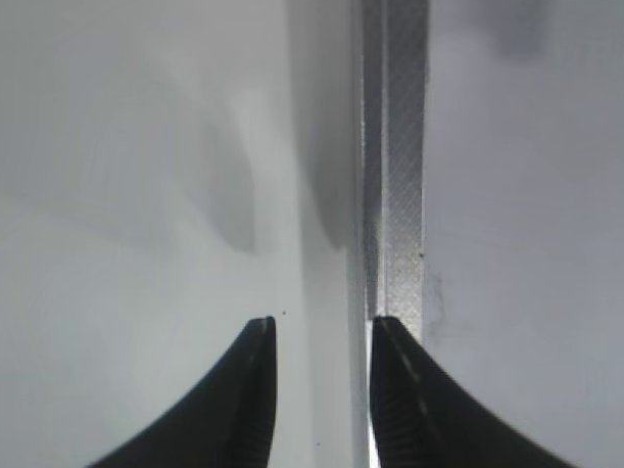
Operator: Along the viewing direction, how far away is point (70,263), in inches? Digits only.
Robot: 5.7
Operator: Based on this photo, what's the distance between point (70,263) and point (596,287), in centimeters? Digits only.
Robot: 14.6
